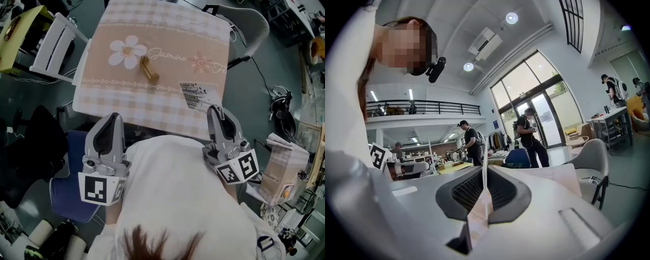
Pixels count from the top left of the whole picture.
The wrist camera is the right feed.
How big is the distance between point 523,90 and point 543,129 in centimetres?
207.9

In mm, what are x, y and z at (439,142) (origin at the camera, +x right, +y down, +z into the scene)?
(-4425, 1296, 6351)

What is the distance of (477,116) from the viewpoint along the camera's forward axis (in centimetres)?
449.9

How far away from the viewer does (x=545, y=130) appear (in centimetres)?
283.6

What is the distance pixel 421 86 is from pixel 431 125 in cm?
255.3

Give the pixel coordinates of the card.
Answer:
(484,167)

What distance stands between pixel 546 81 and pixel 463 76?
5.00 meters

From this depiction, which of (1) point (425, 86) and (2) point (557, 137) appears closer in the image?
(2) point (557, 137)

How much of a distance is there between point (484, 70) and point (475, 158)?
15.847ft

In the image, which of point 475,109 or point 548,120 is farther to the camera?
point 475,109

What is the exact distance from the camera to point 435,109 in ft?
10.89

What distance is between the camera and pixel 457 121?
3.67 metres

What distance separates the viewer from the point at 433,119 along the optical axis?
9.511 ft

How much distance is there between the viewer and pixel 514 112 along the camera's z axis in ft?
12.44

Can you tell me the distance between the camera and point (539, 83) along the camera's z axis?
2.74 meters

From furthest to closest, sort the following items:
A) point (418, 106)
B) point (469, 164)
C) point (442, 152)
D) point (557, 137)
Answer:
1. point (442, 152)
2. point (418, 106)
3. point (557, 137)
4. point (469, 164)

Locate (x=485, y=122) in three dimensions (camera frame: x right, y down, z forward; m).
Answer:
(-0.145, -0.370, 4.871)

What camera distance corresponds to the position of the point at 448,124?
11.022 feet
